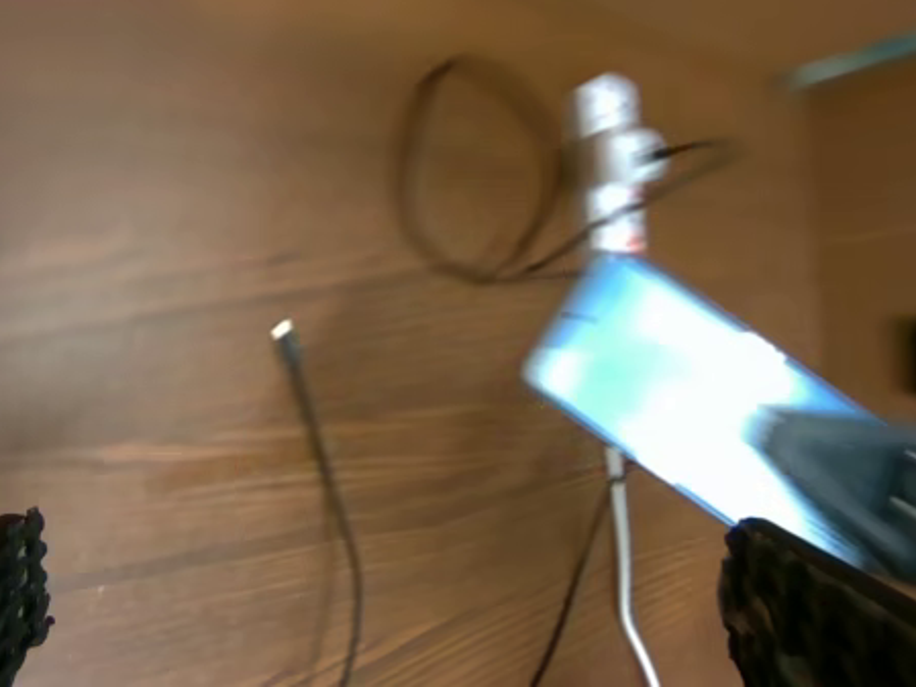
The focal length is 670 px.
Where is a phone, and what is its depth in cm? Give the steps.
Position in the image: (657, 370)
Opposite edges: (677, 490), (772, 347)
Span in the image = √((772 − 677)² + (490 − 347)²) = 172 px
Physical span ≈ 7.6 cm
Depth = focal length × physical span / span in the image = 670 × 7.6 / 172 = 29.6 cm
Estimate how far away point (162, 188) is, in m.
0.416
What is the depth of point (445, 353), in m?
0.531
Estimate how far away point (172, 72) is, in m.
0.424
